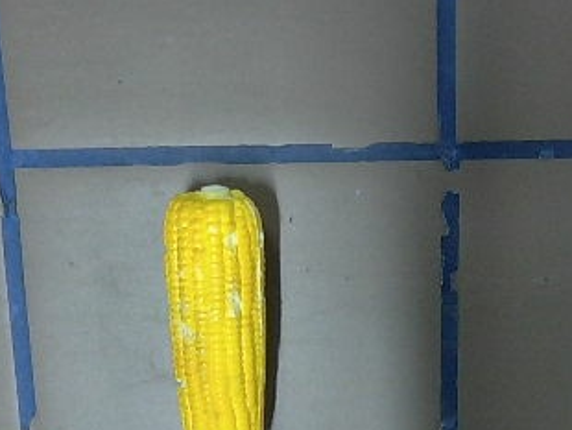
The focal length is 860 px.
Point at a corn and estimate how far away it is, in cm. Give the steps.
Position in the image: (213, 224)
Endpoints: (172, 355), (265, 353)
Span in the image = √((265 - 172)² + (355 - 353)²) = 93 px
Real span ≈ 4.7 cm
Depth = focal length · real span / span in the image = 860 · 4.7 / 93 = 43.5 cm
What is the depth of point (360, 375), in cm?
48.1
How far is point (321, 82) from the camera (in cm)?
44.8
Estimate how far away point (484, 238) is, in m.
0.465
